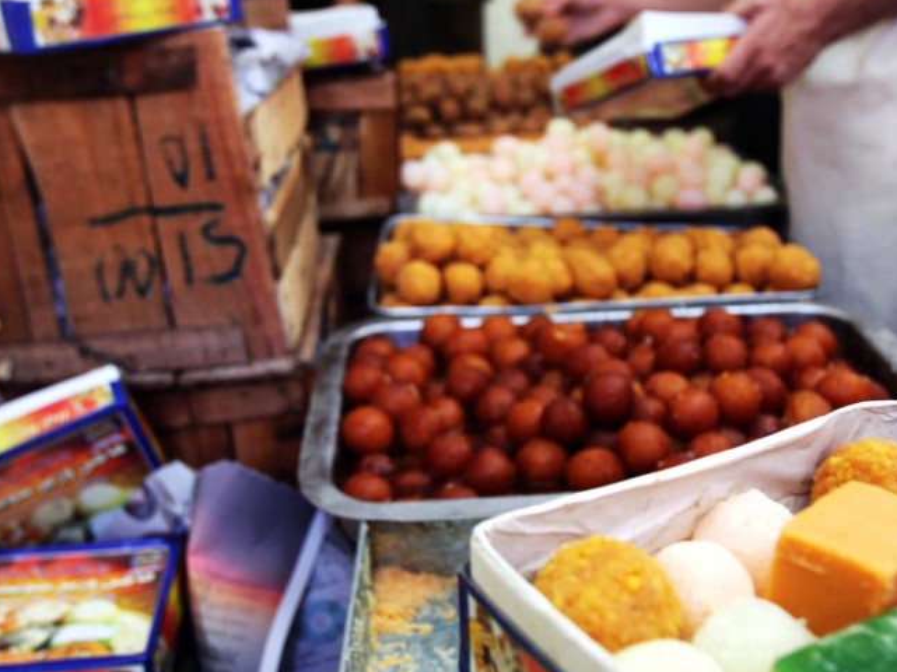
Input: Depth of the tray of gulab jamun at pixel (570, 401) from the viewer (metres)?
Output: It's about 0.876 m away.
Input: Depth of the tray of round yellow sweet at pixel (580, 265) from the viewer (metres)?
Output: It's about 1.091 m away.
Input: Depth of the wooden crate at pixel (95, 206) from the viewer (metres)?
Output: It's about 0.904 m away.
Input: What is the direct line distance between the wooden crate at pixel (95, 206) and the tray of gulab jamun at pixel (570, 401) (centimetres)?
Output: They're about 37.7 cm apart.
